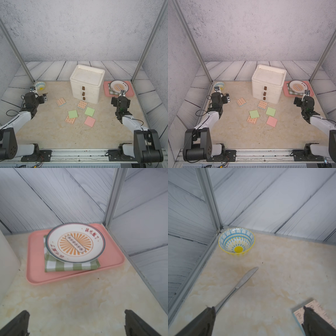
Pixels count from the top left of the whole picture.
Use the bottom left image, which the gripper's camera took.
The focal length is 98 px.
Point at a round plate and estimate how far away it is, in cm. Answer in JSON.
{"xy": [76, 242], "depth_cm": 32.9}
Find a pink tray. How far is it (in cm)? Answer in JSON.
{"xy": [36, 261], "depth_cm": 29.9}
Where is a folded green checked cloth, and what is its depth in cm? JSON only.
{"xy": [69, 267], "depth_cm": 27.2}
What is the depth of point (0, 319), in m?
0.21
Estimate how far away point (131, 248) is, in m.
0.38
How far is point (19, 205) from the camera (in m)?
0.35
